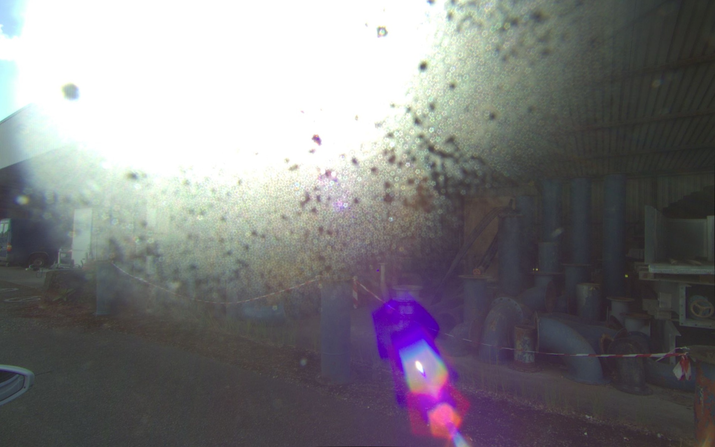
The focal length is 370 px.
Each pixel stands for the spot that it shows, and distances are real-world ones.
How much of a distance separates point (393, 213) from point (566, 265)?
48.3ft

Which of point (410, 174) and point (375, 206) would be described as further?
point (375, 206)

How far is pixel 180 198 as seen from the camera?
10961 mm

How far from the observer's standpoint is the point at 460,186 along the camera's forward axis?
18.4m

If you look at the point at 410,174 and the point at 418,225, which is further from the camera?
the point at 418,225

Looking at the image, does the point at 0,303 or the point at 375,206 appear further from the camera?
the point at 375,206

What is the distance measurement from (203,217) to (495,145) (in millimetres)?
10308

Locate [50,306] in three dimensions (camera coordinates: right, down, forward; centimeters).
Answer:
(-620, 148, 737)

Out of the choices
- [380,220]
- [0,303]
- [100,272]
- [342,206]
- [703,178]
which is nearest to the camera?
[100,272]

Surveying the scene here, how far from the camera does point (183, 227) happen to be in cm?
1106

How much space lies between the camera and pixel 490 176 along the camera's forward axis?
53.7ft

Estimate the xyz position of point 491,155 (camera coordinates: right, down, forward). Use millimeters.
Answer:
(4979, -2691, 13665)

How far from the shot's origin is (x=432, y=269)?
35.4ft

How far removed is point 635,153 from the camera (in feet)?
40.1

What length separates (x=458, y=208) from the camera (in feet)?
60.9

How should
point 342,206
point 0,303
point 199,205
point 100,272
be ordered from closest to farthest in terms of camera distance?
point 100,272
point 0,303
point 199,205
point 342,206

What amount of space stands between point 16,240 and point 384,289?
18086mm

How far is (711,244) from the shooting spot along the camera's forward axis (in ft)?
17.6

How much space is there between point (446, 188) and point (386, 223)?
3.94 metres

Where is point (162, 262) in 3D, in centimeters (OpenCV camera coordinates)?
(-438, 70, 820)

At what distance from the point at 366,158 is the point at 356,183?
2.31 meters

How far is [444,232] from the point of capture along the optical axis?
18.9 m

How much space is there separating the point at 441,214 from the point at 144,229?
1339 cm
